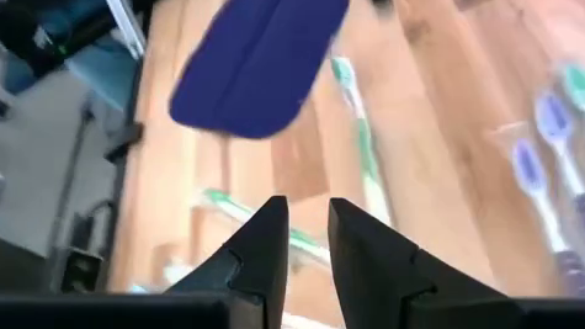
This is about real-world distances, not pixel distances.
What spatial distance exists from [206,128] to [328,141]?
13.9 cm

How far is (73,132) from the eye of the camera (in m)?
2.202

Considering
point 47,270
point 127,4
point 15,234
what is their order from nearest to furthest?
point 47,270
point 127,4
point 15,234

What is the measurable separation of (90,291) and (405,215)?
279 mm

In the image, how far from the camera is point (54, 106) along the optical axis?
98.01 inches

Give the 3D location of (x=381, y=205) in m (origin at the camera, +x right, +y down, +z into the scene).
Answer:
(0.059, 0.027, 0.274)

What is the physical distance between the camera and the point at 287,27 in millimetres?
403

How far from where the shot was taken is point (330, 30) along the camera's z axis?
373mm

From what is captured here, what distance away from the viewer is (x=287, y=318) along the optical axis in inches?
10.14

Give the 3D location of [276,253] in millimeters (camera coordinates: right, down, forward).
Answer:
(-3, 16, 74)

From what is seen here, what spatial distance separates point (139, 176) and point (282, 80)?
7.30 inches

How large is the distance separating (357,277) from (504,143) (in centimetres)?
21.2

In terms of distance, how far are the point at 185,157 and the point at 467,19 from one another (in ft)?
0.915

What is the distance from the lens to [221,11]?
0.485 m

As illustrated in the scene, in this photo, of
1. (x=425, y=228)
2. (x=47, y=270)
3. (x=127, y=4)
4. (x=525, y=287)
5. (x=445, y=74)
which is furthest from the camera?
(x=127, y=4)

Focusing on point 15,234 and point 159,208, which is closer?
point 159,208

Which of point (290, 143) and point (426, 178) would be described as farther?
point (290, 143)

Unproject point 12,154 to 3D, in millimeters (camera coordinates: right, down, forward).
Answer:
(-1820, -63, 2488)

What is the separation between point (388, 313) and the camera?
0.226 ft

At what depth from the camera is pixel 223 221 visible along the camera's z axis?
337mm

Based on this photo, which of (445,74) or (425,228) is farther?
(445,74)

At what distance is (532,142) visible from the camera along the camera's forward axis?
247 mm

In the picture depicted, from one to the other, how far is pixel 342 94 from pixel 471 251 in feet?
0.519
